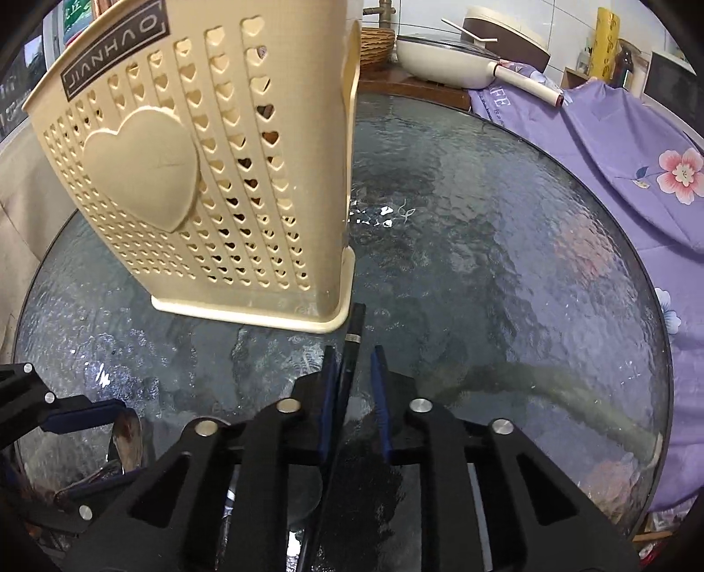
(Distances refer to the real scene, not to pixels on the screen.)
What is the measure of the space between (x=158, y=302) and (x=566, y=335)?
27.1 centimetres

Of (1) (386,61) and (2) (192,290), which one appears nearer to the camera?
(2) (192,290)

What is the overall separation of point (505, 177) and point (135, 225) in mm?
320

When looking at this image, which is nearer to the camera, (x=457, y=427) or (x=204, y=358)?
(x=457, y=427)

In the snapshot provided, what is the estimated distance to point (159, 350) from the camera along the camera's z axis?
131mm

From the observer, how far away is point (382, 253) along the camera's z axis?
6.93 inches

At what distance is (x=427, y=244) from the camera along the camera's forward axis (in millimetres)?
182

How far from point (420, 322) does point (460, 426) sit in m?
0.080

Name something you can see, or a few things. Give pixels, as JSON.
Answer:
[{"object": "silver band", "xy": [353, 339]}, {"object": "purple flowered cloth", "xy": [616, 145]}]

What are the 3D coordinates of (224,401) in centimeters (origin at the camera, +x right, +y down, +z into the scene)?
(-6.5, 5.9, 11.7)

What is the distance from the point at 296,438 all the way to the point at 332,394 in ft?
0.078

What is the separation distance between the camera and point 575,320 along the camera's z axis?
0.471 ft

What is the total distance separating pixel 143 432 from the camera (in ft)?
0.329

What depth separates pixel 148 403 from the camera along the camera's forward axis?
111mm

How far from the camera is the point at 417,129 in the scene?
315mm

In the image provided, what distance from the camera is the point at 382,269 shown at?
0.551 feet

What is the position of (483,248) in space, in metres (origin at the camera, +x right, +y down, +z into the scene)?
(0.097, -0.026, 0.181)
